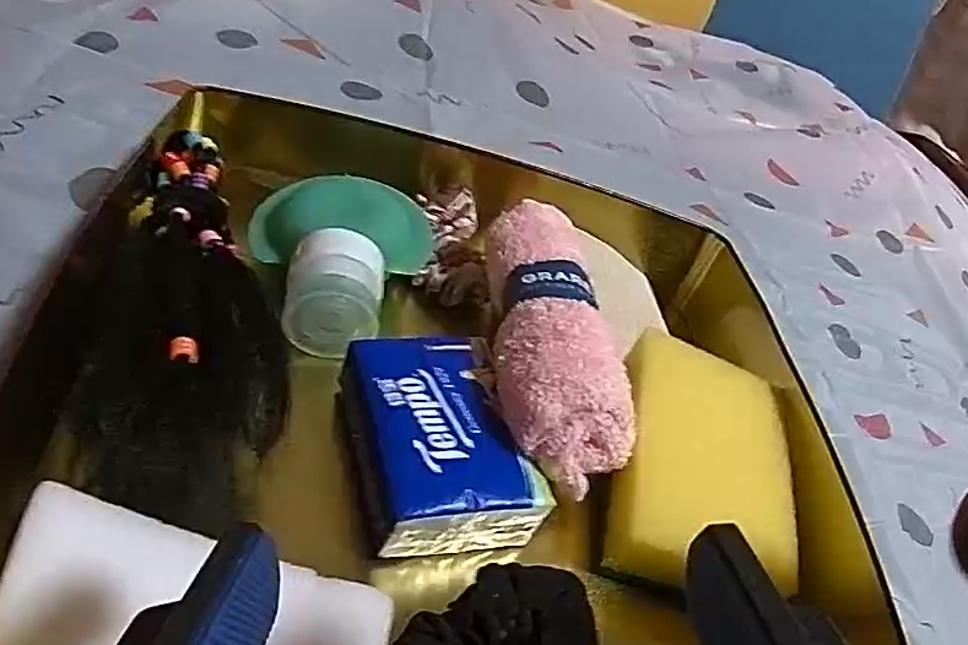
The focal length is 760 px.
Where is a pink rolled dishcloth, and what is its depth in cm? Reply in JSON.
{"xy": [560, 366], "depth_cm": 23.9}
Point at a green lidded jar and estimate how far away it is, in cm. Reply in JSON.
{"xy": [333, 292], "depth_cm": 26.3}
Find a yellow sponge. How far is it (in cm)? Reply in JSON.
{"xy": [701, 464], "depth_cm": 25.8}
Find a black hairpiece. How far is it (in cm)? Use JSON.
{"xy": [179, 372], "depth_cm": 19.2}
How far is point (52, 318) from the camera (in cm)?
19.2
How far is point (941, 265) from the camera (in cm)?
63.6
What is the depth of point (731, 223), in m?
0.542
